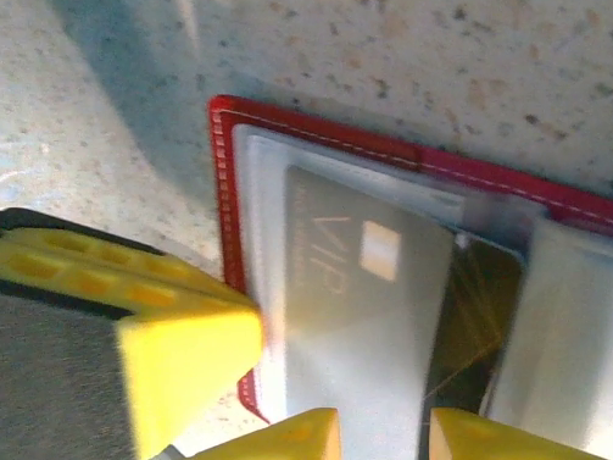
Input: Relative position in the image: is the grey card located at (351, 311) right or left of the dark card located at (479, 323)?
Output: left
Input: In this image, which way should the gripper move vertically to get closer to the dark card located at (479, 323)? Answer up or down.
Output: up
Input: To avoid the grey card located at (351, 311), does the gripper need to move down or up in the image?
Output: down
